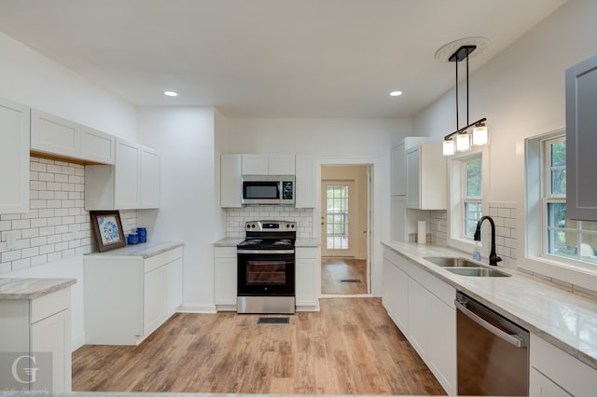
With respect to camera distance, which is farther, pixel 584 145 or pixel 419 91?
pixel 419 91

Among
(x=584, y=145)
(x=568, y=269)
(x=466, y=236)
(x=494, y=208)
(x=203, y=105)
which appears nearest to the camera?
(x=584, y=145)

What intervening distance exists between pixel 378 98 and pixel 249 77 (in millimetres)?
1551

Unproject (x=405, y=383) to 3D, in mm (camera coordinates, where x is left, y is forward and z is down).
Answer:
(-851, 2344, 1475)

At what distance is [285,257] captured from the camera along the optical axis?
3.74 meters

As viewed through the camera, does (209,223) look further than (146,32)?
Yes

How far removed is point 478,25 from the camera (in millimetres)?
2057

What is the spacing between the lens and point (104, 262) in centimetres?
296

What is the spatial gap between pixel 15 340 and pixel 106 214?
5.80ft

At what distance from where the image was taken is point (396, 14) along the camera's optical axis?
1932 mm

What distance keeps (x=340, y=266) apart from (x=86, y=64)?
5.51 meters

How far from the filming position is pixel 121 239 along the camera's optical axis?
3.43 m

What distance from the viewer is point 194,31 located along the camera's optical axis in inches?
84.3

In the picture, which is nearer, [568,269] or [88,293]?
[568,269]

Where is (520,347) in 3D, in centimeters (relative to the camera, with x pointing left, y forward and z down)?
(-104, 138, 70)

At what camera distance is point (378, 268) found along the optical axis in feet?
14.4

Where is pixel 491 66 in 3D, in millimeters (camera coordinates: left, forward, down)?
(-1682, 2568, -1152)

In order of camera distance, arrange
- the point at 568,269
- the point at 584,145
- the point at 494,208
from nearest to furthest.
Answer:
1. the point at 584,145
2. the point at 568,269
3. the point at 494,208

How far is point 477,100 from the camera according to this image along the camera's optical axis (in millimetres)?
2766

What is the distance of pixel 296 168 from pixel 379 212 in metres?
1.41

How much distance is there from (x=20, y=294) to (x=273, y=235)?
2.87 metres

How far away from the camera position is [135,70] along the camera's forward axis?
2.77 metres

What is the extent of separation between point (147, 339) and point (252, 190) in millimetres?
2076
